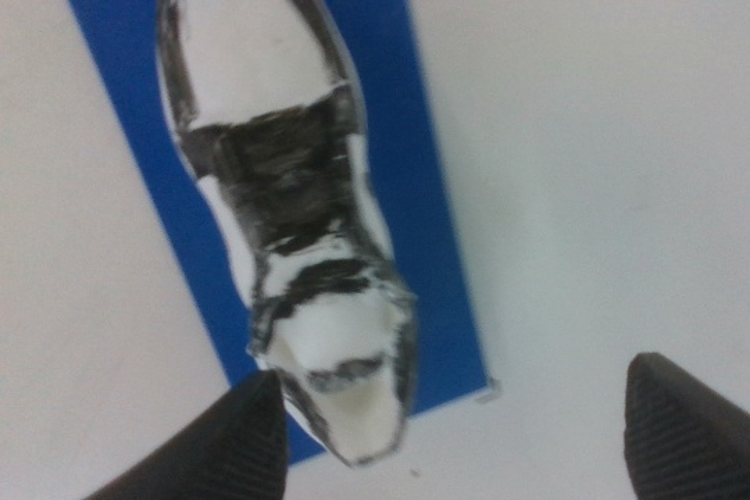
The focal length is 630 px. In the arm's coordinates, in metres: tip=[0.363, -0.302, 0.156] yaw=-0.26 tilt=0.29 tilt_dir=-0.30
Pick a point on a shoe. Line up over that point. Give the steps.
Shoe: at (264, 104)
Spot straight below the gripper: (403, 286)
Gap right in the picture ≈ -0.028 m
Gap up in the picture ≈ 0.048 m
Picture right, in the arm's axes = (cos(yaw), sin(yaw)) = (cos(-0.26), sin(-0.26)) = (0.966, -0.257)
Picture up, in the arm's axes = (-sin(yaw), cos(yaw)) = (0.257, 0.966)
Move = gap right · picture right + gap up · picture up = -0.028 · (0.966, -0.257) + 0.048 · (0.257, 0.966) = (-0.015, 0.054) m
Goal = tip + move = (0.363, -0.302) + (-0.015, 0.054) = (0.348, -0.248) m
Length of the move = √((-0.015)² + 0.054²) = 0.056 m
Lined up to begin with (within 0.02 m)? 0.056 ≥ 0.02, so no
